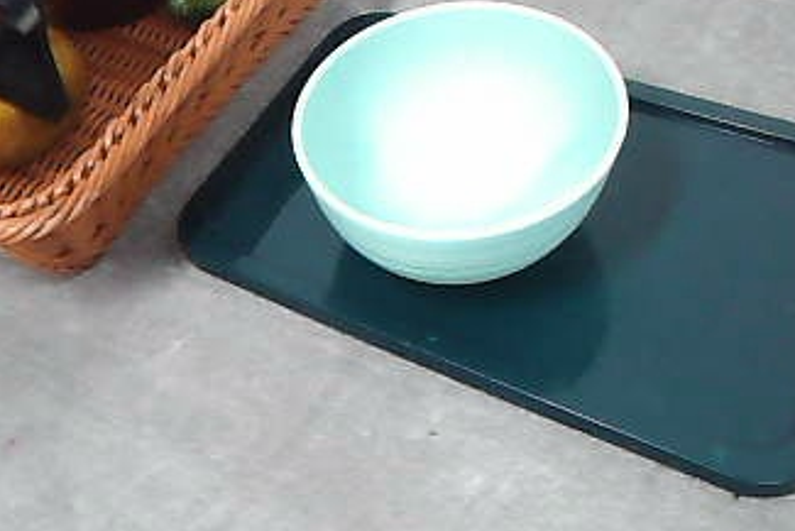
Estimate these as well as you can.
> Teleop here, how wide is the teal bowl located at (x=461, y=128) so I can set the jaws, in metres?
0.120m.
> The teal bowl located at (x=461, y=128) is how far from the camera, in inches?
17.7in.
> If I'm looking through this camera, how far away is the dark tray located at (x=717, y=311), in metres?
0.401m.
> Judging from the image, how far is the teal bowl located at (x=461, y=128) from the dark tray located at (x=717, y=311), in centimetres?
12.6cm.
